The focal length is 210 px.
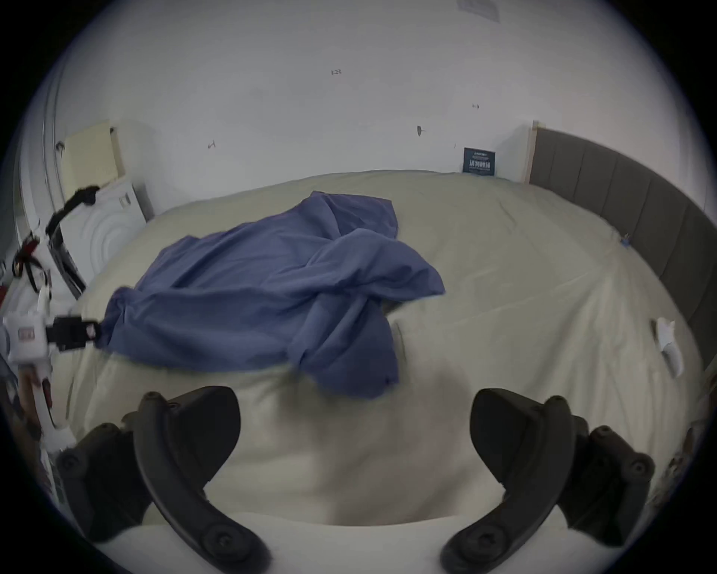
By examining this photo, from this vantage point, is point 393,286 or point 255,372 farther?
point 393,286

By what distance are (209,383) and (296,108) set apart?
98.5 cm

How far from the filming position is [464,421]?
0.427 feet

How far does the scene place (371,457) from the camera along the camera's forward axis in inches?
4.68

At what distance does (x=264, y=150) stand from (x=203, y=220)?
1.566 feet

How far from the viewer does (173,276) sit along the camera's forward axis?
0.956ft

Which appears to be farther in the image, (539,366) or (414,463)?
(539,366)

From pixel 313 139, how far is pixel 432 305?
88.2cm

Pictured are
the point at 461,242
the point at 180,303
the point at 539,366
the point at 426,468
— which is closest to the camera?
the point at 426,468

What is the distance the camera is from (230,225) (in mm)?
446

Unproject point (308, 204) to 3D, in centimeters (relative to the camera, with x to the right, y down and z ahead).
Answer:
(-8.5, -14.2, 33.9)

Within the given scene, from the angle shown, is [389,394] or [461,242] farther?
[461,242]

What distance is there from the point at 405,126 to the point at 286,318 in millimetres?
917

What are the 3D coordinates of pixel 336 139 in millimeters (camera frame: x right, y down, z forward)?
(-93, -626, 758)

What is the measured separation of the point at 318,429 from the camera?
0.136 metres

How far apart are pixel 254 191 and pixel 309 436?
0.825 metres

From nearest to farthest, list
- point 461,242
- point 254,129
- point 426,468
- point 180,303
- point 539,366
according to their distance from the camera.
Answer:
point 426,468, point 539,366, point 180,303, point 461,242, point 254,129

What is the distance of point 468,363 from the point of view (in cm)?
16.7

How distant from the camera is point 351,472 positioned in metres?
0.111

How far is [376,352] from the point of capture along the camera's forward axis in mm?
176

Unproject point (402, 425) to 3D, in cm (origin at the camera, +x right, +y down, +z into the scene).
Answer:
(3.3, 10.3, 13.5)

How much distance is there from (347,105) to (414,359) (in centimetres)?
94.7

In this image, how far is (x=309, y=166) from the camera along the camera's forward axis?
830mm
